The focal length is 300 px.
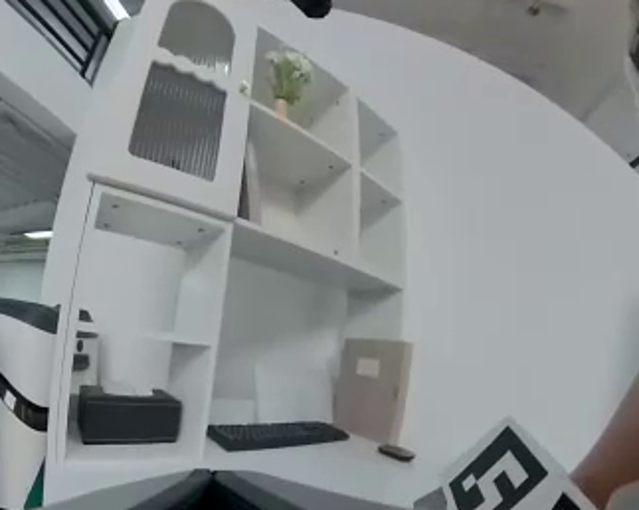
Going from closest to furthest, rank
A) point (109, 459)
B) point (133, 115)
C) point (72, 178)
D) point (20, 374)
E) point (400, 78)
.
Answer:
point (109, 459) → point (133, 115) → point (20, 374) → point (400, 78) → point (72, 178)

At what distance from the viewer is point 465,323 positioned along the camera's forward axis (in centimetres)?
92.6

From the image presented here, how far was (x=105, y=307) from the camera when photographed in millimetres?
1185

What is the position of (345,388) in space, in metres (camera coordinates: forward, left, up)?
(1.010, -0.110, -0.455)

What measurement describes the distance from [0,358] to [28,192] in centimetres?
329.7

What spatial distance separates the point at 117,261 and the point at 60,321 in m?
1.074

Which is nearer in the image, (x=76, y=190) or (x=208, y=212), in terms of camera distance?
(x=208, y=212)

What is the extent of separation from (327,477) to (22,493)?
1120mm

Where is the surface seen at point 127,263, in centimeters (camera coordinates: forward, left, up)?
(124.7, 90.5, -0.7)

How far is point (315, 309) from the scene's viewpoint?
4.005 ft

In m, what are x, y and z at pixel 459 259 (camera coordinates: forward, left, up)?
(0.999, -0.446, -0.004)

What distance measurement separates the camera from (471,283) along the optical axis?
37.54 inches

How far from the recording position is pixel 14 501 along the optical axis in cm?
43.8

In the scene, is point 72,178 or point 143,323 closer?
point 143,323

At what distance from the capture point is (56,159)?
213.3 centimetres

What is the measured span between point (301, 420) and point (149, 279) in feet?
3.080

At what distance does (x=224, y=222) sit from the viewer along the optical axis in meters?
0.600

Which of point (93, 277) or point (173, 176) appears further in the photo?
point (93, 277)

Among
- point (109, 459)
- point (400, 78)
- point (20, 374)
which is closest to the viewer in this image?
point (109, 459)

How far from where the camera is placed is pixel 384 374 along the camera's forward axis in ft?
3.066

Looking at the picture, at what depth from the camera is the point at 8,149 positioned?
180.6 centimetres

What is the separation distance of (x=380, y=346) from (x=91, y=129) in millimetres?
2134

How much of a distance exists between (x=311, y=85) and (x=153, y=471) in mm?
1185
